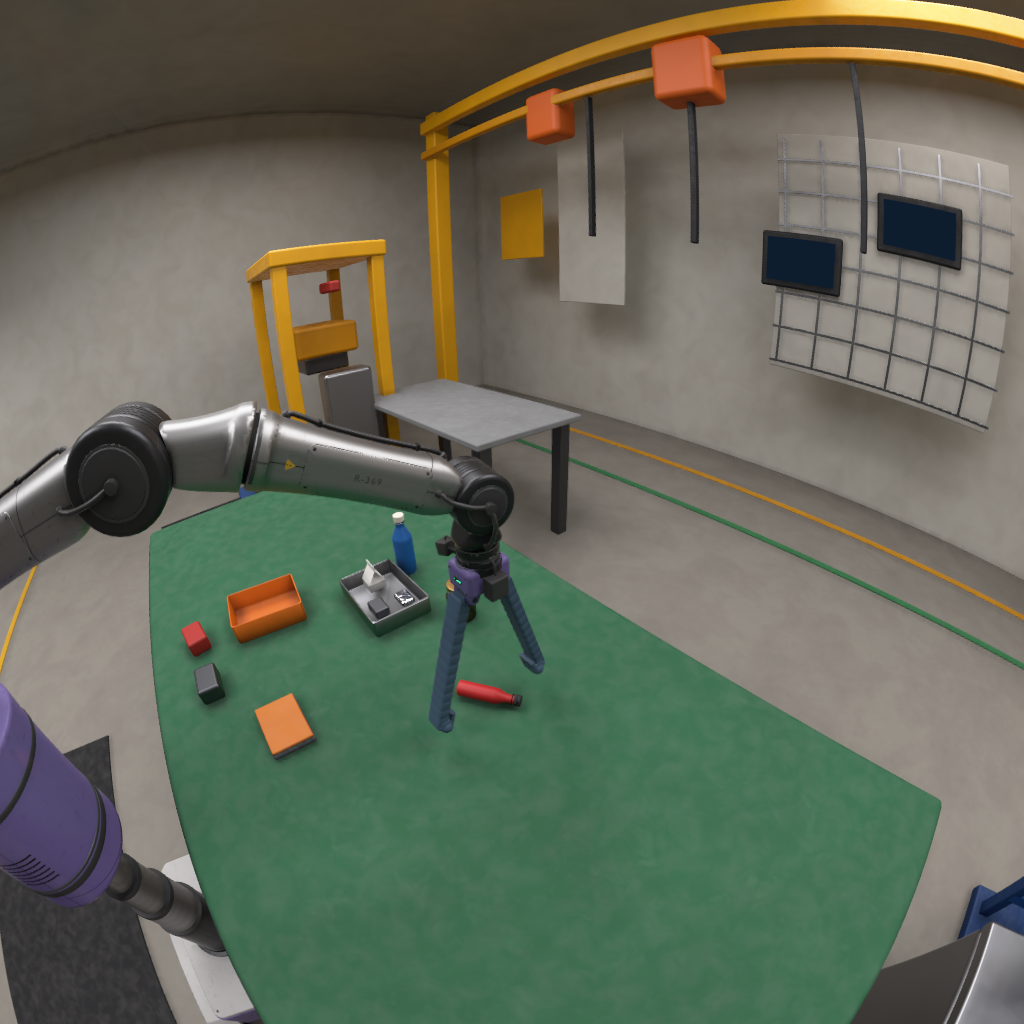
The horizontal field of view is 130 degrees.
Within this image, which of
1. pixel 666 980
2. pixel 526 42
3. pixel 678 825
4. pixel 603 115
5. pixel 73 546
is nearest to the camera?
pixel 666 980

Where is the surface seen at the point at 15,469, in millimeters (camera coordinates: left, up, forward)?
(5625, 481, 2861)

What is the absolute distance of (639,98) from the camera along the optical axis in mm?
3213

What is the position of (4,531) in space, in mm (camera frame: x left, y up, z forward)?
(539, -21, 259)

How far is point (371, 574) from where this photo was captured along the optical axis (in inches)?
45.43

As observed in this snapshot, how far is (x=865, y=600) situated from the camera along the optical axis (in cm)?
219.1

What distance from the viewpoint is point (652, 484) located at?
3.665 metres

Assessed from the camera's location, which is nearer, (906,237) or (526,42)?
(906,237)

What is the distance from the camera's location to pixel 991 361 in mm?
1624

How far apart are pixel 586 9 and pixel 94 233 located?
17.172 ft

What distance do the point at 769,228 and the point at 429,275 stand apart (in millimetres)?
4426

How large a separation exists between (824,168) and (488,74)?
3.646m

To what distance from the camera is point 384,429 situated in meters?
3.424

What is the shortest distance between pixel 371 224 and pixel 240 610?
18.283ft

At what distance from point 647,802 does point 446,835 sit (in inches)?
13.44

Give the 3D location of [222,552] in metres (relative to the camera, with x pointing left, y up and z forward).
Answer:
(1.005, -0.141, 1.346)

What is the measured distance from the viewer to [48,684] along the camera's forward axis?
1554 millimetres

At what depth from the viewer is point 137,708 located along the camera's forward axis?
159.1 cm

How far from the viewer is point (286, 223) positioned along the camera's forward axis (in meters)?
4.146

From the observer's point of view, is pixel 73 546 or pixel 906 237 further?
pixel 73 546

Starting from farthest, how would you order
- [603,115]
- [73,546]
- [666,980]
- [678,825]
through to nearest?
[603,115] → [73,546] → [678,825] → [666,980]

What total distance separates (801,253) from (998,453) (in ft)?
7.526

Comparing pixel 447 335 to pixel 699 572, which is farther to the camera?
pixel 447 335
